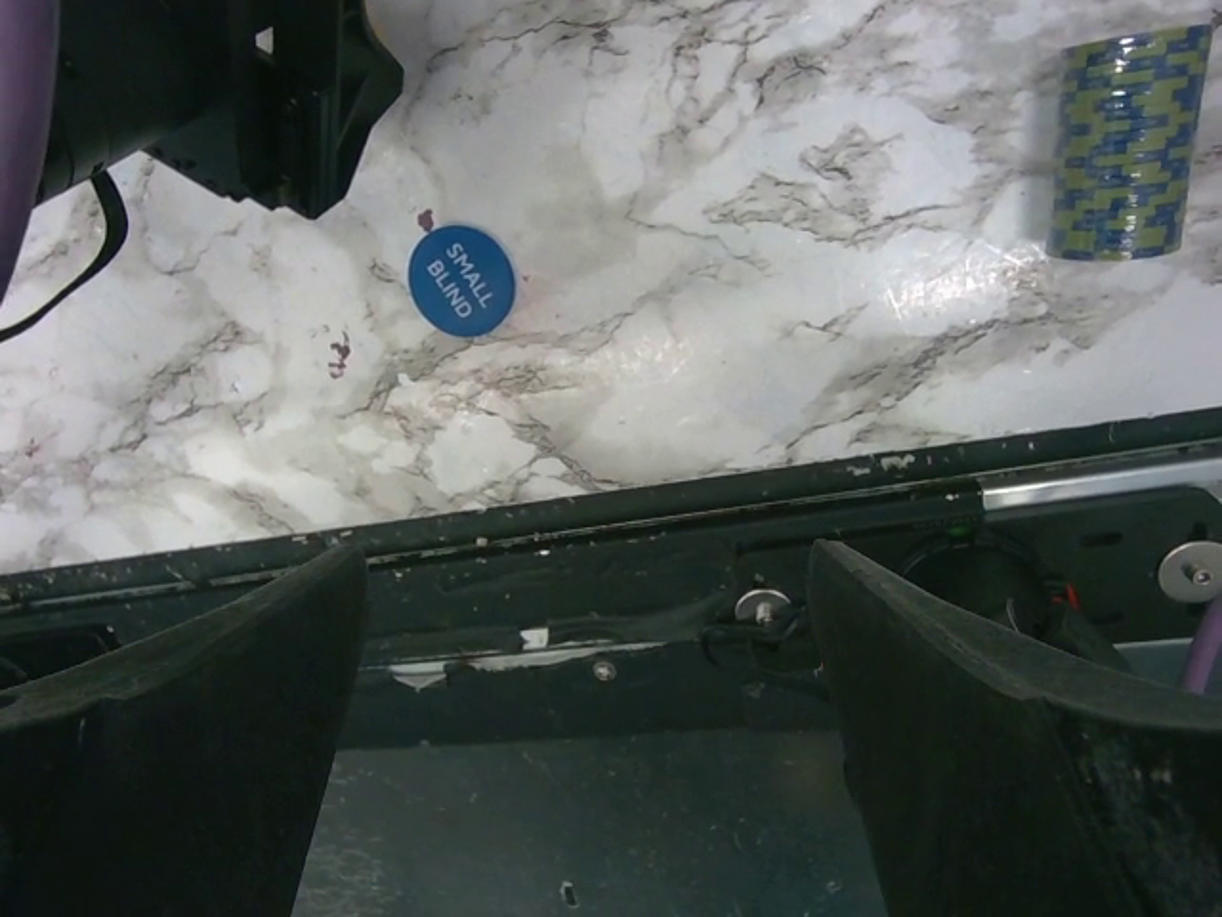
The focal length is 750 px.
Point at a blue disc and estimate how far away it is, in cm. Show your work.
Position in the image: (461, 272)
Edge pixels: (421, 240), (501, 320)
Span in pixels = sqrt((501 - 421)^2 + (320 - 240)^2) = 113 px
Real span ≈ 4.8 cm
Distance from the camera = focal length * real span / span in pixels = 750 * 4.8 / 113 = 31.9 cm
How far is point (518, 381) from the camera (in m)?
0.35
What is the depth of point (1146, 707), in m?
0.06
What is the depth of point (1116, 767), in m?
0.06
